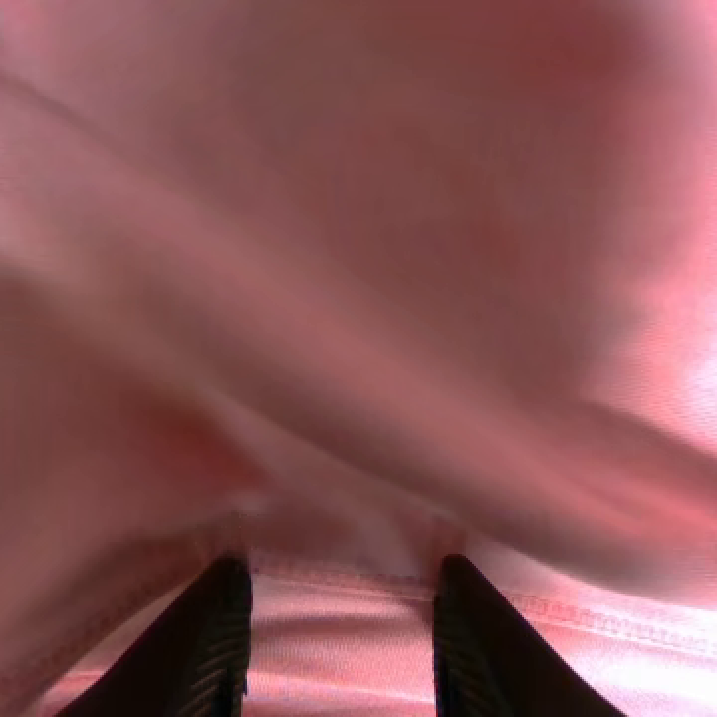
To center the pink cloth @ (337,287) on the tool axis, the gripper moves 0.1 inches right and 1.6 inches up.
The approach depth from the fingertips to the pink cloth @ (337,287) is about 0.6 inches.
